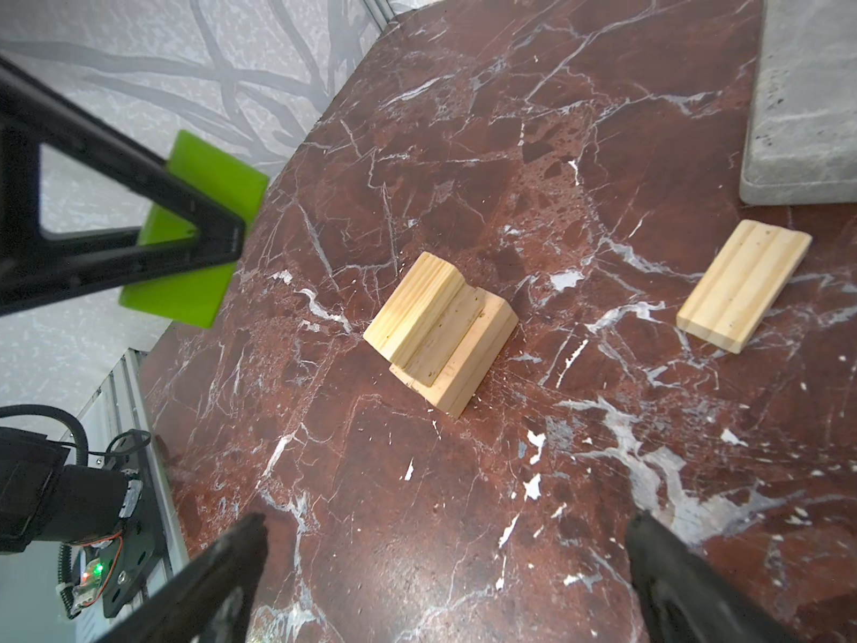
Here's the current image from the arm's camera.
How much is the distance from the lime-green block seen at (186, 298) to the wood plank seen at (757, 260)? 0.25 m
Can you estimate how long the wood plank seen at (757, 260) is? 0.06 m
What's the distance to the wood plank seen at (757, 260) from the camera position? 0.18 m
depth of the lime-green block seen at (186, 298) 0.13 m
